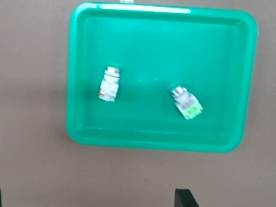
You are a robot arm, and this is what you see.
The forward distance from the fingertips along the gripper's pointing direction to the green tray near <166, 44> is 16 in.
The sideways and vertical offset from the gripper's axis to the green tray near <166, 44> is 5 in right and 4 in up.
